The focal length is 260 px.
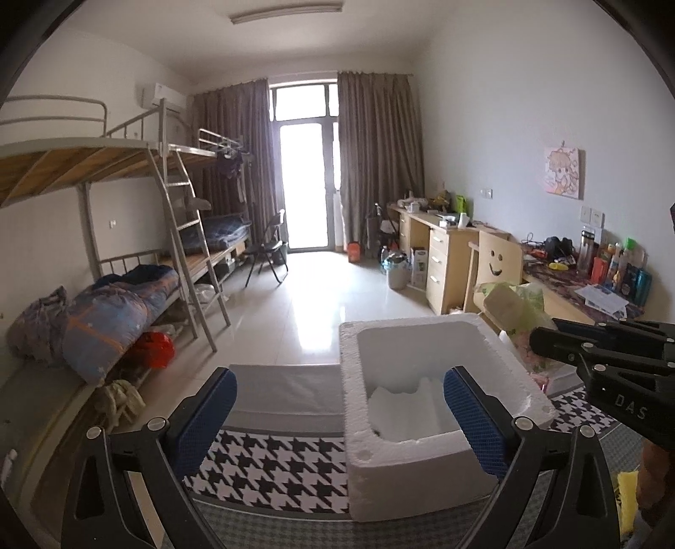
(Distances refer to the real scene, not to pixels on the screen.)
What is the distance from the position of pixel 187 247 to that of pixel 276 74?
2.682 m

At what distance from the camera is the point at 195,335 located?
1.794m

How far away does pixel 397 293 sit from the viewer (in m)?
2.477

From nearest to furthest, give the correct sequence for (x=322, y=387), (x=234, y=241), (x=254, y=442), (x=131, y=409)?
(x=254, y=442) → (x=322, y=387) → (x=131, y=409) → (x=234, y=241)

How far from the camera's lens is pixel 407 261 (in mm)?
2480

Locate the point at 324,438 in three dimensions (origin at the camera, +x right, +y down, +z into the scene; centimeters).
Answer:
(-2.0, 19.6, 31.3)

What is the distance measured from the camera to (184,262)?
1.413 meters

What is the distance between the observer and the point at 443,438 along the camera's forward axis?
14.3 centimetres

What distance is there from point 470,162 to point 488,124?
1.628 feet

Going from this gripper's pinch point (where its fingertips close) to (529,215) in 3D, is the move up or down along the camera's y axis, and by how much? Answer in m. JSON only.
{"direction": "up", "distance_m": 0.574}

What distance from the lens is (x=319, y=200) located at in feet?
11.654

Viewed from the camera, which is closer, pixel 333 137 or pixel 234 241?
pixel 234 241

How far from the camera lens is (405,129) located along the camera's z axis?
300.4 centimetres

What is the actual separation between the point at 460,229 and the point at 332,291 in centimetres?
137.6

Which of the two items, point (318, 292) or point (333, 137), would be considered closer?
point (318, 292)

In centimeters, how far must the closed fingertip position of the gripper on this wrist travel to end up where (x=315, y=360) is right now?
154.7

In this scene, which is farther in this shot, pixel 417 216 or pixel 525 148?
pixel 417 216

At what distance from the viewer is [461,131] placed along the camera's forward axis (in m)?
2.031

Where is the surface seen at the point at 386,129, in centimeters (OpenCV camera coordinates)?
(65.6, -226.5, 301.7)

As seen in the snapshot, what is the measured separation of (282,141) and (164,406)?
347.1cm

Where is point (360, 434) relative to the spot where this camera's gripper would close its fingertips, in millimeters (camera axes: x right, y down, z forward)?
(14, 58, 24)

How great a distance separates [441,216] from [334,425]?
7.306 ft

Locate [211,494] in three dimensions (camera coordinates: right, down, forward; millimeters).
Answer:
(-155, 243, 217)

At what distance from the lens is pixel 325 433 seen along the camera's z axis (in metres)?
0.322

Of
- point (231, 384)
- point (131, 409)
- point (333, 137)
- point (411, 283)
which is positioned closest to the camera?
point (231, 384)

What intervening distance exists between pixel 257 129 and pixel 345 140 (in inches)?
47.67

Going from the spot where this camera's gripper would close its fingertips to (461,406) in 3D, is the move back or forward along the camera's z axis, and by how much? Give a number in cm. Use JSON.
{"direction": "back", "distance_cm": 4.1}
